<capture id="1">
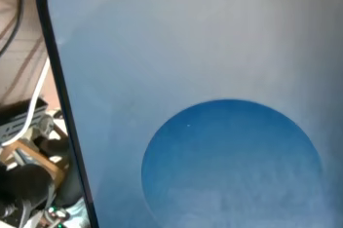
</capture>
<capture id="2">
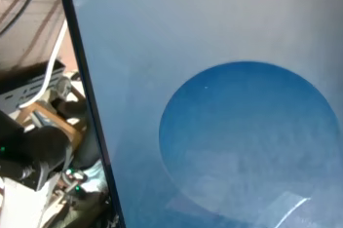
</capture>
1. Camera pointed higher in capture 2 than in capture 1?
no
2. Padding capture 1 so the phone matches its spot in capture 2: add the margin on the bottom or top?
bottom
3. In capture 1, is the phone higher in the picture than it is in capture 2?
no
